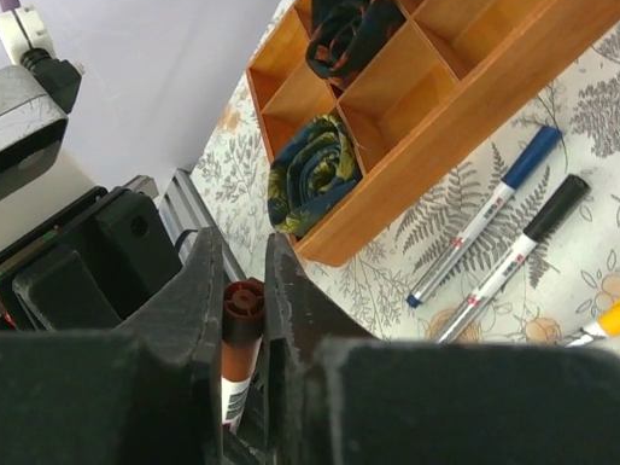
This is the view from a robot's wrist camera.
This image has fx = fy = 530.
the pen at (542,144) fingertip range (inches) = 9.2
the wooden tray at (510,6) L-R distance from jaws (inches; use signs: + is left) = -7.1
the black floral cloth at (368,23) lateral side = right
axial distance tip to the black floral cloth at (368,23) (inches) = 9.7
